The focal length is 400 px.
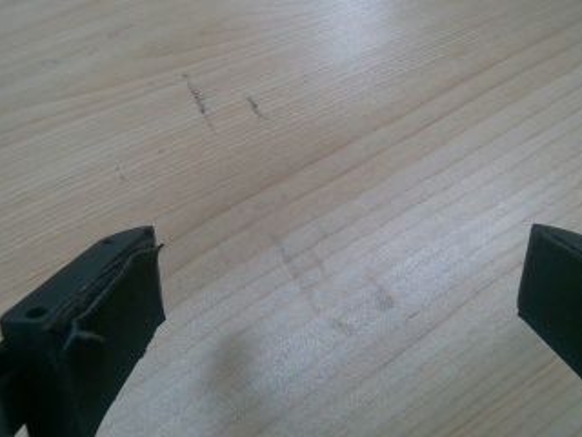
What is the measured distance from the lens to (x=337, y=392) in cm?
11.7

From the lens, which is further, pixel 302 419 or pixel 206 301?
pixel 206 301

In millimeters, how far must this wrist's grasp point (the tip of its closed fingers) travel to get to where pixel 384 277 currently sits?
30

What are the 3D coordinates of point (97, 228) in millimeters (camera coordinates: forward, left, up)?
(154, 75, -4)

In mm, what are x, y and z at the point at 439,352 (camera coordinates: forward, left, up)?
(119, -45, -41)

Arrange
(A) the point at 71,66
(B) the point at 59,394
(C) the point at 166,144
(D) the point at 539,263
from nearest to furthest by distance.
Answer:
(B) the point at 59,394
(D) the point at 539,263
(C) the point at 166,144
(A) the point at 71,66

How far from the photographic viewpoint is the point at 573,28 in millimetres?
182

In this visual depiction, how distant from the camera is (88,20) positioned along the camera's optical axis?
0.22 m

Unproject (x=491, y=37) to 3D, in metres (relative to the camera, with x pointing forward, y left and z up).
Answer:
(0.184, -0.095, 0.086)

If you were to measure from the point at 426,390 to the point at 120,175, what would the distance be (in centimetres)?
13.9

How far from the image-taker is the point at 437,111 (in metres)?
0.17

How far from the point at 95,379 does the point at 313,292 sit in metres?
0.08

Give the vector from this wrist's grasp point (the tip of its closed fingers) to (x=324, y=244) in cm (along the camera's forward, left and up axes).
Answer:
(2.7, -0.1, -0.2)

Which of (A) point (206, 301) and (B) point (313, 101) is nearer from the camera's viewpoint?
(A) point (206, 301)

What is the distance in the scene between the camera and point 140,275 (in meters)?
0.08

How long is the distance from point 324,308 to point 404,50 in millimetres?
130

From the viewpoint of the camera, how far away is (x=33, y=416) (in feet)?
0.20

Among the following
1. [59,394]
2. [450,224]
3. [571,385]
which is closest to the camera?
[59,394]

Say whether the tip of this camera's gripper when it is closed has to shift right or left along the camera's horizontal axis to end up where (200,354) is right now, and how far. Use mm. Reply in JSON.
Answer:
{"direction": "left", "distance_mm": 40}

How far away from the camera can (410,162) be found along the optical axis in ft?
0.51

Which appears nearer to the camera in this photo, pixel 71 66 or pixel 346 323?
pixel 346 323

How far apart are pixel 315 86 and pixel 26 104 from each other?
140 mm

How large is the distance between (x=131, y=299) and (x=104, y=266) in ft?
0.03

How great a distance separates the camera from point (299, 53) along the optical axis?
191 mm

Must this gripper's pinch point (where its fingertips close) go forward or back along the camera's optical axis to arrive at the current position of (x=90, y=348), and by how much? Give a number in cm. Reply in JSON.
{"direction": "back", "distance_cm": 4.9}

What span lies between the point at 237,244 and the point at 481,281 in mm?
84

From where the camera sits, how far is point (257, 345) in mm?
126
